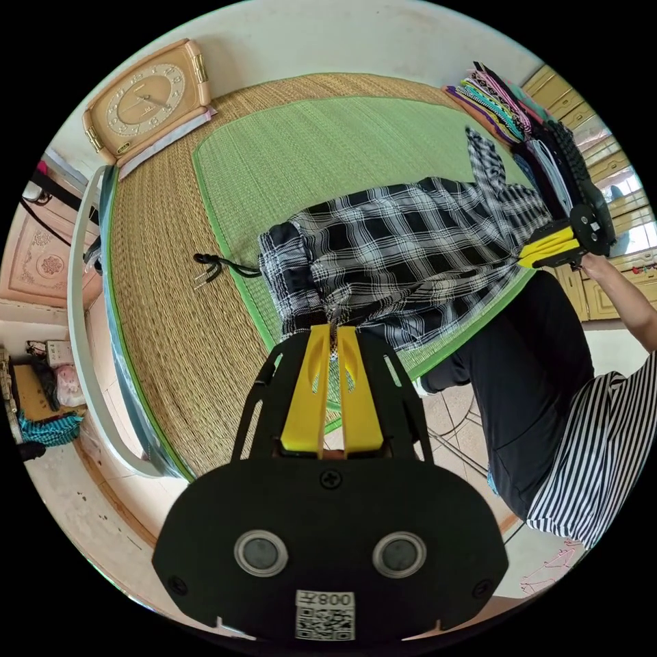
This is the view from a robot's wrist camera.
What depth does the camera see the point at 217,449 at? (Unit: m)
0.267 m
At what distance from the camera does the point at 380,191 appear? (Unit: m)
0.289 m
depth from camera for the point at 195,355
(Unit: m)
0.271 m
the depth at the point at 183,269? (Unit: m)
0.270 m
